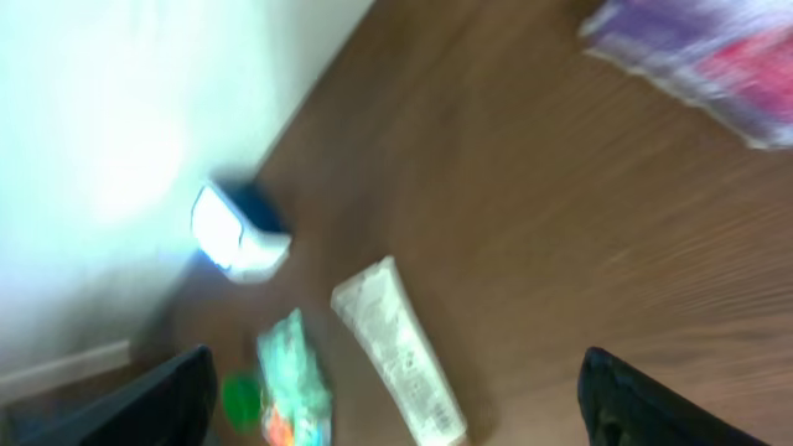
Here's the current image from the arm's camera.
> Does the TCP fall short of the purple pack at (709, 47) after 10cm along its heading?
Yes.
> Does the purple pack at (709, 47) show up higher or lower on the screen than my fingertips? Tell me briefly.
In the picture, the purple pack at (709, 47) appears higher than the fingertips.
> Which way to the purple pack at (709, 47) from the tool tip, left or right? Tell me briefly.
Easy: right.
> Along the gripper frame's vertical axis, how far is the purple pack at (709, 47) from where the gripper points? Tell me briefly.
6.7cm up in the wrist view.
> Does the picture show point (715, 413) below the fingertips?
Yes.
